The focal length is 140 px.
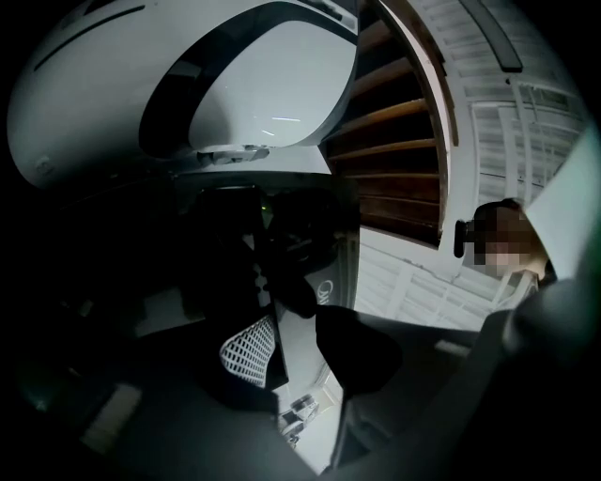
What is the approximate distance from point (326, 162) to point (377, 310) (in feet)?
8.04

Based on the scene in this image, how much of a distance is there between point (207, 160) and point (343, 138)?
1.32 m

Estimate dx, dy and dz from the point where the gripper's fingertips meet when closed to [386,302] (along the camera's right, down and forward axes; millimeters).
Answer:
(1424, 942, 1808)

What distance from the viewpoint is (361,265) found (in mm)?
2313

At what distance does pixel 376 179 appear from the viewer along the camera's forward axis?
138.9 centimetres

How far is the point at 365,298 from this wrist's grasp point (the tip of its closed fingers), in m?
2.72

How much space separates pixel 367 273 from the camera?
2.21m

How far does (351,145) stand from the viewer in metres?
1.23

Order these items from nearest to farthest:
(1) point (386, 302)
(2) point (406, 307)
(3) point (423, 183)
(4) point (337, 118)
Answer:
(4) point (337, 118) → (3) point (423, 183) → (2) point (406, 307) → (1) point (386, 302)

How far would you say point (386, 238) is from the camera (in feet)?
5.10

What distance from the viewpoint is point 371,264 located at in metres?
2.11

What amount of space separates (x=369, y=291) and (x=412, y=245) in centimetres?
126.4

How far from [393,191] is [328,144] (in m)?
0.93

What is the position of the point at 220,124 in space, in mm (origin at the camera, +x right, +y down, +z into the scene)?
(-141, -215, 202)

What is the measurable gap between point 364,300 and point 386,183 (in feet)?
6.62

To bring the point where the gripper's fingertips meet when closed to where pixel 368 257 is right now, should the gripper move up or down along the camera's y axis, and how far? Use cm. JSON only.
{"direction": "down", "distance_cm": 24.8}

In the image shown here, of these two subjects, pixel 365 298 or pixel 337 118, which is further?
pixel 365 298

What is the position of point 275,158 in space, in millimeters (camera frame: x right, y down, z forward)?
(-217, -864, 1378)

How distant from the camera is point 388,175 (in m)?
1.15

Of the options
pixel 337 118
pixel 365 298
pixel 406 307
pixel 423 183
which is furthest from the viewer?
pixel 365 298

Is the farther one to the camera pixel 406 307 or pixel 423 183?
pixel 406 307

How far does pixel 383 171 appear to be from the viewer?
116.1 centimetres

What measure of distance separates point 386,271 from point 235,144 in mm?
2300

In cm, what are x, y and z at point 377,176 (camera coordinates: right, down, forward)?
(82.6, -64.7, 126.2)

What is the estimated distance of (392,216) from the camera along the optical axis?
1443 mm

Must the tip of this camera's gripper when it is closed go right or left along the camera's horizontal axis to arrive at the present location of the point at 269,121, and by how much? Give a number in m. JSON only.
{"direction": "left", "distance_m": 0.064}
